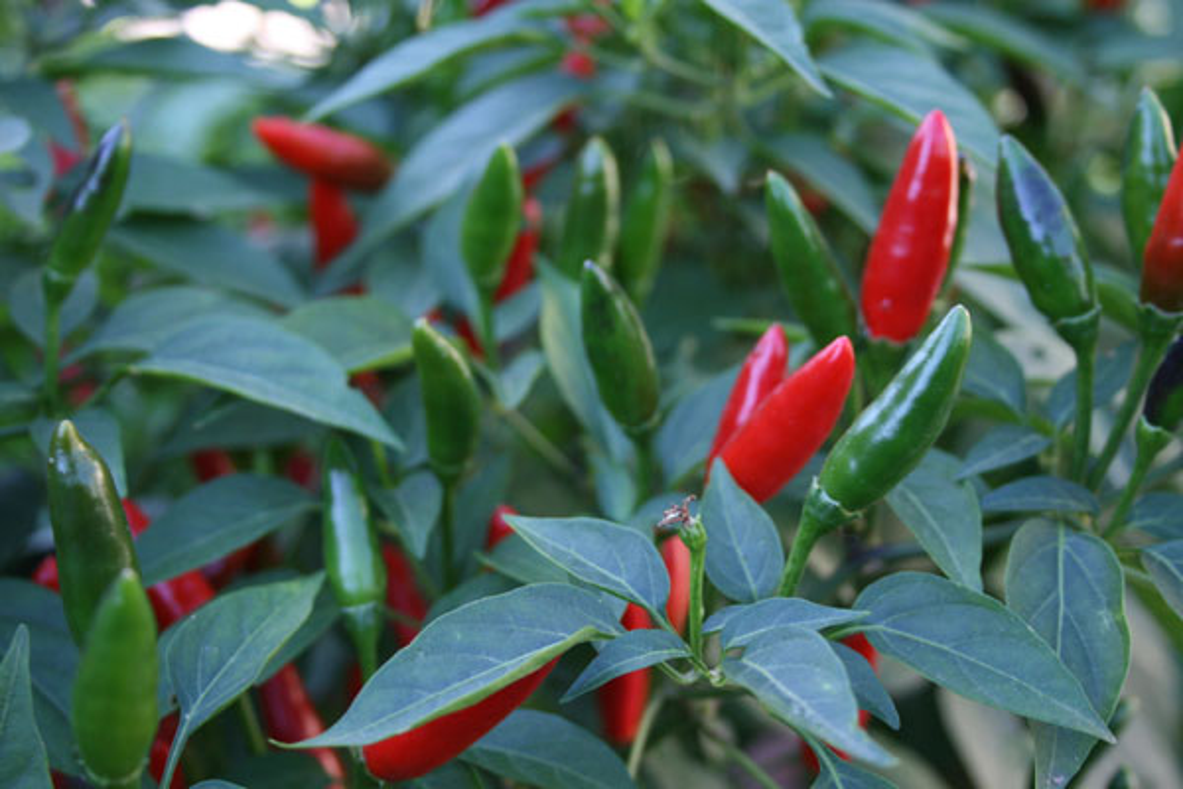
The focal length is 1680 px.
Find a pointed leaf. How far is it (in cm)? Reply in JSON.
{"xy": [470, 659], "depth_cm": 23.5}
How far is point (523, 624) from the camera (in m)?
0.241
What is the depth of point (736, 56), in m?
0.390
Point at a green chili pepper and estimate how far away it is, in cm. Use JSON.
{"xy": [886, 438], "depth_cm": 24.9}
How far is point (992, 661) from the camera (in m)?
0.241
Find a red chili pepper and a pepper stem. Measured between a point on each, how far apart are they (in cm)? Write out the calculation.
Red chili pepper: pixel (913, 235), depth: about 29.2 cm
Pepper stem: pixel (1138, 381), depth: about 29.4 cm
Difference in the image plane: about 4.7 cm
Depth difference = 29.4 - 29.2 = 0.2 cm
Total distance = sqrt(difference in the image plane^2 + depth difference^2) = sqrt(4.7^2 + 0.2^2) = 4.7 cm
